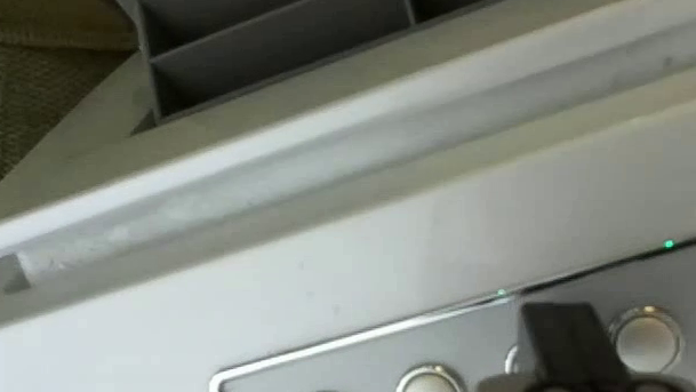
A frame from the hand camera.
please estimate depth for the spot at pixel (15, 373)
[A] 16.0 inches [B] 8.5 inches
B
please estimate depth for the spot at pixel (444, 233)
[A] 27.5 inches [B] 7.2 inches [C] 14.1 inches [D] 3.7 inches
B
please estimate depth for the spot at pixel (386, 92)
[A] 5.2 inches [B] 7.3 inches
B
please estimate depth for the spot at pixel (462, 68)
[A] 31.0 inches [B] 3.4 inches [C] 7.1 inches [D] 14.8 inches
C
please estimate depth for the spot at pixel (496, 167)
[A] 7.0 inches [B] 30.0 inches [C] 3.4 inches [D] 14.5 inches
A
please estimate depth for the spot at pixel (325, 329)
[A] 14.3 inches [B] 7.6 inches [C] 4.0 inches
B
